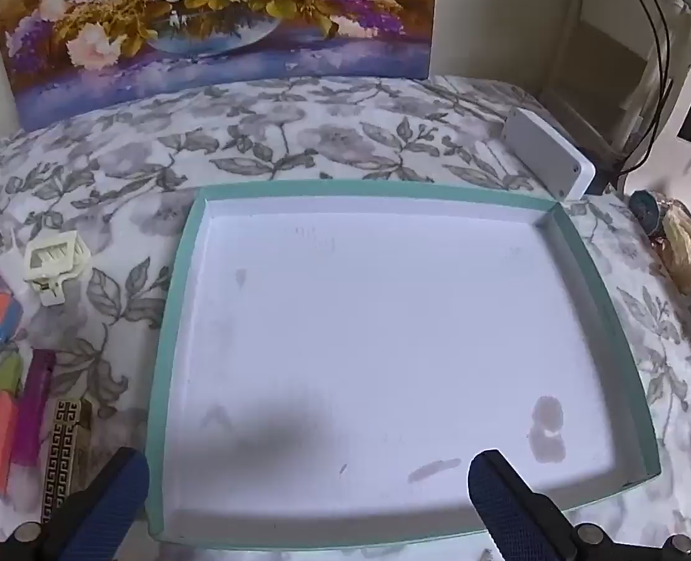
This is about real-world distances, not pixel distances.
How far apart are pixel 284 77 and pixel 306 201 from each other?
27.7 cm

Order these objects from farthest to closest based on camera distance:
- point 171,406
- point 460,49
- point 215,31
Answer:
point 460,49, point 215,31, point 171,406

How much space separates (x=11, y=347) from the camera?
0.201 metres

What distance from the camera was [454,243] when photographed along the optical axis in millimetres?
285

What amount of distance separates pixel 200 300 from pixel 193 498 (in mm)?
124

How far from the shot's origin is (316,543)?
0.509 feet

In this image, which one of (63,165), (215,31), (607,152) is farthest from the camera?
(607,152)

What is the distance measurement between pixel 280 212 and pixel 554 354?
0.221 metres

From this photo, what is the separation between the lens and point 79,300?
0.755 feet

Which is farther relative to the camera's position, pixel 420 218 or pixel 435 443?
pixel 420 218

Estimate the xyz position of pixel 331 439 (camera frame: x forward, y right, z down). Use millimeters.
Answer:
(189, -6, 82)

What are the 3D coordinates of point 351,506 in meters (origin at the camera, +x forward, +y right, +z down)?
(0.168, 0.005, 0.112)

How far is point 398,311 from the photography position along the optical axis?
241 millimetres

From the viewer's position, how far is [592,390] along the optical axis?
218 millimetres

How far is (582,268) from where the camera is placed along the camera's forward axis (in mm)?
259

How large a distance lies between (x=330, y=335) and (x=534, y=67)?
62.3cm

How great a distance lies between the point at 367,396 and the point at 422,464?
4.9cm

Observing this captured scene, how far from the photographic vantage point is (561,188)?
33.6cm

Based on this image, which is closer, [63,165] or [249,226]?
[249,226]

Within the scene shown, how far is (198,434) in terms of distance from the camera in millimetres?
183

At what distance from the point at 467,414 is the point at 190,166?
0.998 ft

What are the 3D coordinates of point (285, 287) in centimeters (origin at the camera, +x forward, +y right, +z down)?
(24.5, -3.8, 0.4)

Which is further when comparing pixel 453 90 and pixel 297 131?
pixel 453 90
